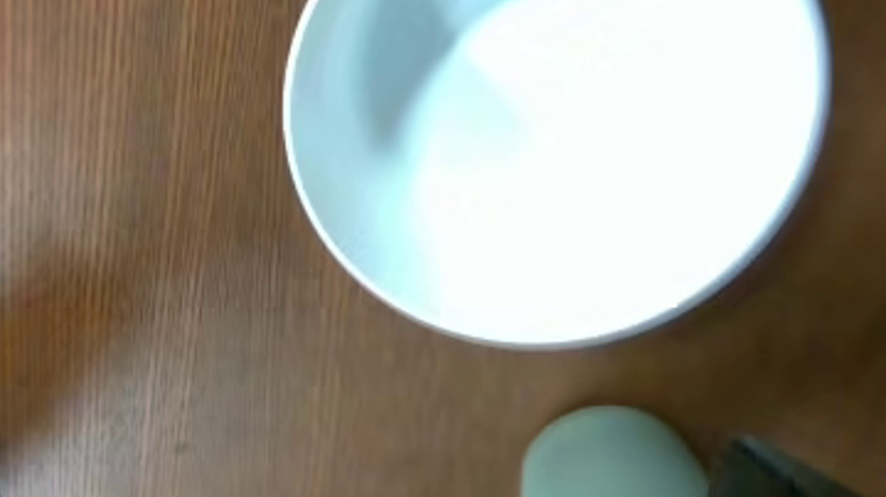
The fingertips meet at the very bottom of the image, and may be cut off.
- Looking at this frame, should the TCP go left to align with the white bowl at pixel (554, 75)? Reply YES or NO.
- NO
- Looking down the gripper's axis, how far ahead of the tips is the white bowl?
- 5.7 inches
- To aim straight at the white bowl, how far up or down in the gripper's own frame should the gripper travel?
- up by 0.2 inches
